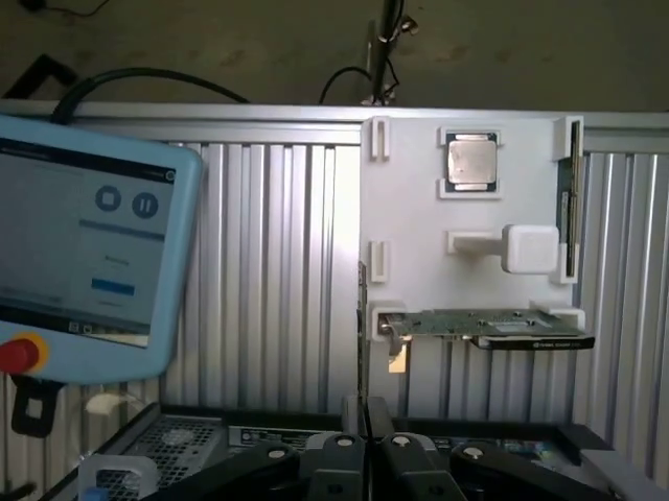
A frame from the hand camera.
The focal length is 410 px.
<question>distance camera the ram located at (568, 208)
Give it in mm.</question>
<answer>Estimated at 362 millimetres.</answer>
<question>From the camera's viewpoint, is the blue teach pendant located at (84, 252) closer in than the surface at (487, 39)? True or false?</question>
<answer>True.</answer>
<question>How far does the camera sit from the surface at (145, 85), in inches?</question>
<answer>About 49 inches.</answer>
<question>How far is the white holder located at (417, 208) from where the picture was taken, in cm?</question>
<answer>Maybe 38 centimetres.</answer>
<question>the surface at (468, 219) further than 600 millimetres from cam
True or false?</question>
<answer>False.</answer>
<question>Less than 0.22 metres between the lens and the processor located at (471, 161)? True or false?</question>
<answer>False.</answer>
